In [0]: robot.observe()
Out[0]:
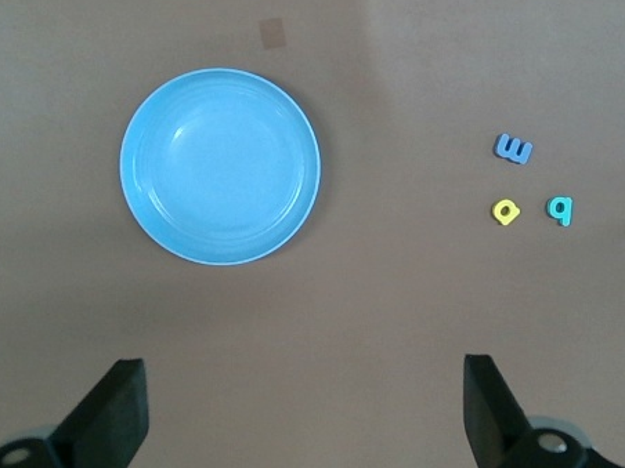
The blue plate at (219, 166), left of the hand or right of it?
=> left
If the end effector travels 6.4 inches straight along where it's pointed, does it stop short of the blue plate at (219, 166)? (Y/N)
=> Y.
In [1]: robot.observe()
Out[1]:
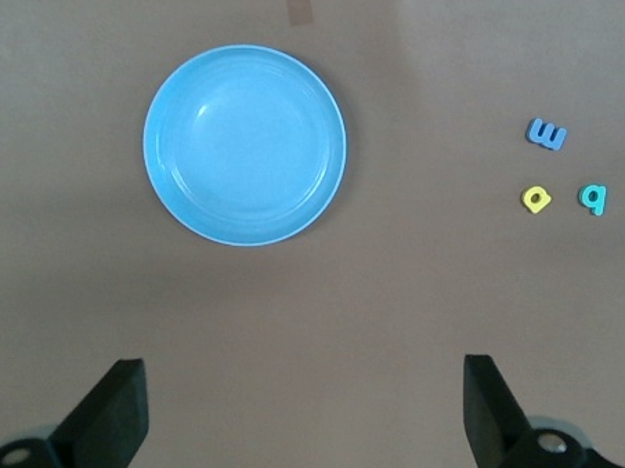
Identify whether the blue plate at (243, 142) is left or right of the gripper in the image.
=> left
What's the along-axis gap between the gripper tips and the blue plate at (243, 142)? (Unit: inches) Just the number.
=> 15.2
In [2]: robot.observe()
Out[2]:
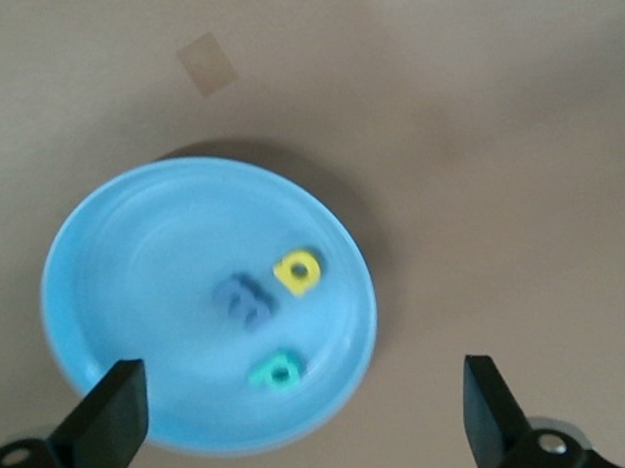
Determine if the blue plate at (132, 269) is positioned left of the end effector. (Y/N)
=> Y.
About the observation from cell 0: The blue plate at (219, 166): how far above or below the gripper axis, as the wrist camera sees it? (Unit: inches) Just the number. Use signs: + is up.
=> 1.0
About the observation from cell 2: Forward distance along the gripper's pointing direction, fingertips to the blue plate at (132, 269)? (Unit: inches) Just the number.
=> 6.5
